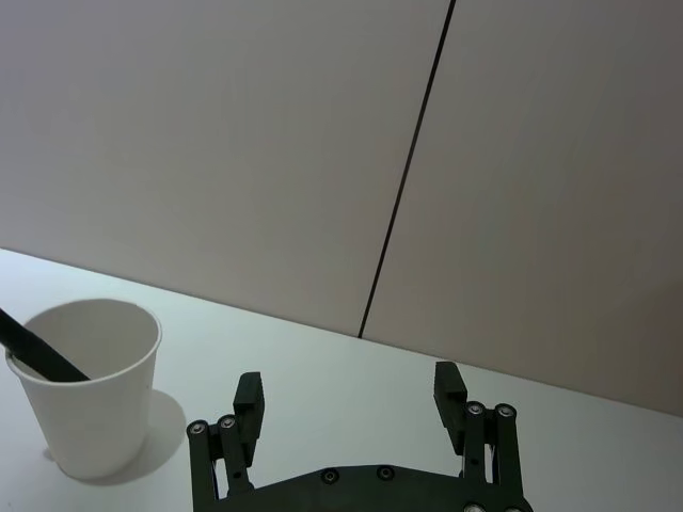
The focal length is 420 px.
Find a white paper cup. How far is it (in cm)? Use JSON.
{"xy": [90, 389], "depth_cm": 24.8}
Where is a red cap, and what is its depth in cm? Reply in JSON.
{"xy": [37, 353], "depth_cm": 25.0}
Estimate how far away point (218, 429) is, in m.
0.149
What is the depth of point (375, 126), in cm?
38.5
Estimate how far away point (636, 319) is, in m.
0.430
